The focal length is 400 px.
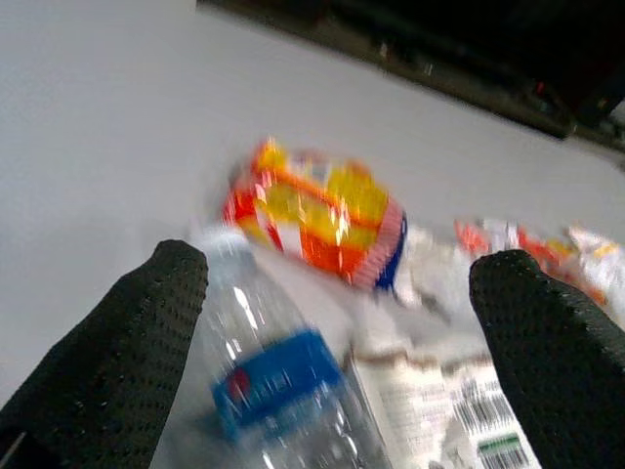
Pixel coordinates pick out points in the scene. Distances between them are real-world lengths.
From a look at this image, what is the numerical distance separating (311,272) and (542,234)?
23.8 centimetres

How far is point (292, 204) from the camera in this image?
0.905 feet

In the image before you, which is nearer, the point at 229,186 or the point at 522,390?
the point at 522,390

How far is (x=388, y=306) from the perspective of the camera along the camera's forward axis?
273mm

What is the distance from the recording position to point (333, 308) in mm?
253

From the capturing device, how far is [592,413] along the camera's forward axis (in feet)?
0.206

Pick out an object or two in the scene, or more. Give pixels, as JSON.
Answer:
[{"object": "blue label", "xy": [283, 392]}]

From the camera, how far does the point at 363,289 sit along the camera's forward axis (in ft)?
0.897

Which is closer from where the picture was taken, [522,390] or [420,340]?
[522,390]

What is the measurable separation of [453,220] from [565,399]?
0.903 ft

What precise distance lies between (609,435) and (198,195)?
260 mm

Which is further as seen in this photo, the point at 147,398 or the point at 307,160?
the point at 307,160

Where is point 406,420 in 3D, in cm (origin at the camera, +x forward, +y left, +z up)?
(21.7, -5.1, -10.6)

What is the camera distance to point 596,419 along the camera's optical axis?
0.062m

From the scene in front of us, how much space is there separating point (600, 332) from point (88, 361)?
81 millimetres

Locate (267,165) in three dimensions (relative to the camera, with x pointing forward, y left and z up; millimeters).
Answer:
(295, 35, 47)

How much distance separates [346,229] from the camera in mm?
277

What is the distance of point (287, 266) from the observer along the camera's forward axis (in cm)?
26.2
